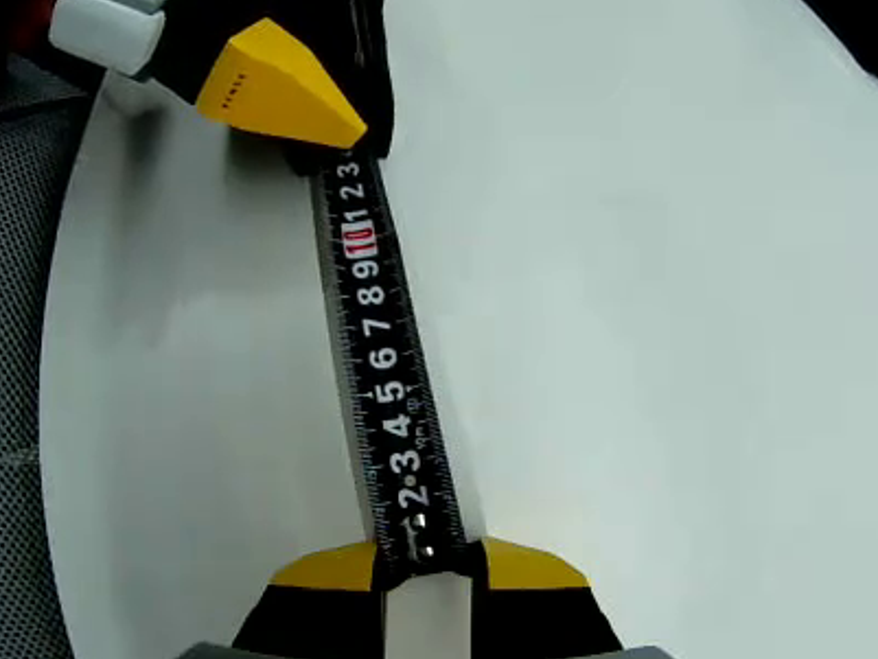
Determine the physical width of the tape measure at (384, 379). No need to be exact.
=> approx. 23mm
